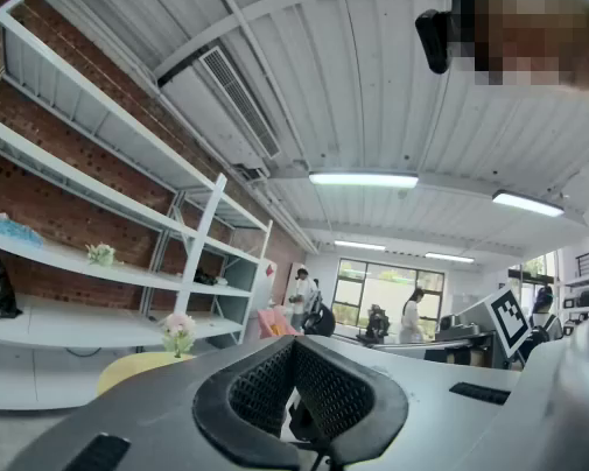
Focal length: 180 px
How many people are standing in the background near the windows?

There are two people standing in the background.

Checking: how far is the flowers at (176, 329) from my camera right now, in metres? A rough figure will do. Digits only.

0.5

Roughly how far is the point at (443, 196) from the flowers at (176, 329) in the actual scene, in metres? A rough figure will do. Digits only.

3.4

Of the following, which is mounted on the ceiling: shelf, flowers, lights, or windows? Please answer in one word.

Lights

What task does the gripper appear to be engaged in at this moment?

Moving through a workshop, holding nothing

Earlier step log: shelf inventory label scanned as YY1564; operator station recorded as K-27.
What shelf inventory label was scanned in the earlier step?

YY1564

